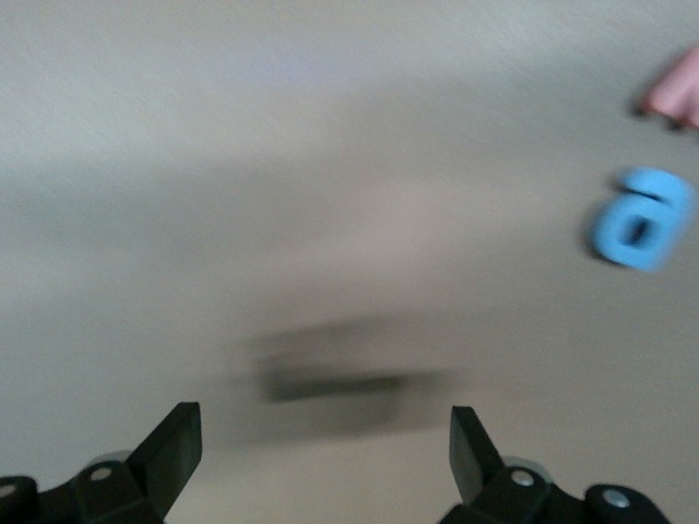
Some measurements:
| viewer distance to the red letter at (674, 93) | 0.136 m |
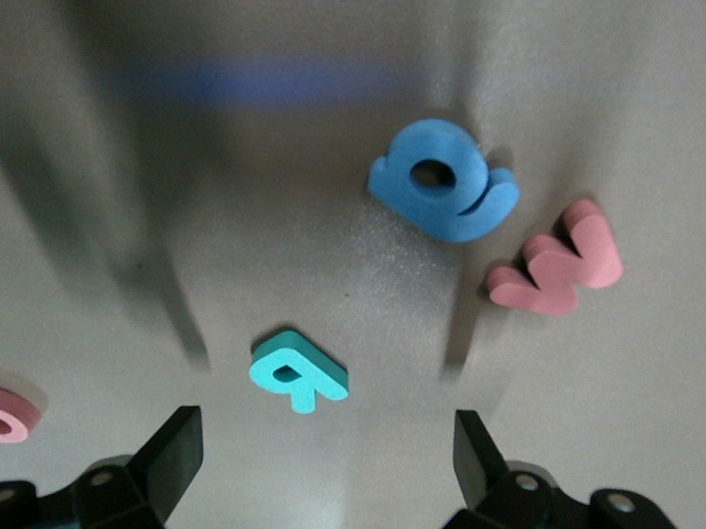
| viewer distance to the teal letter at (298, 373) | 0.151 m |
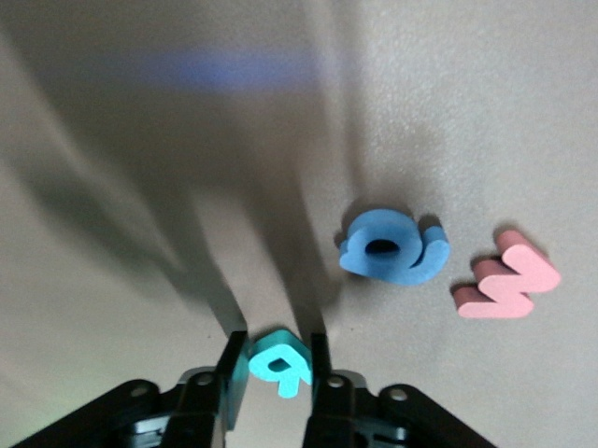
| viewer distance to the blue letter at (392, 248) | 0.121 m |
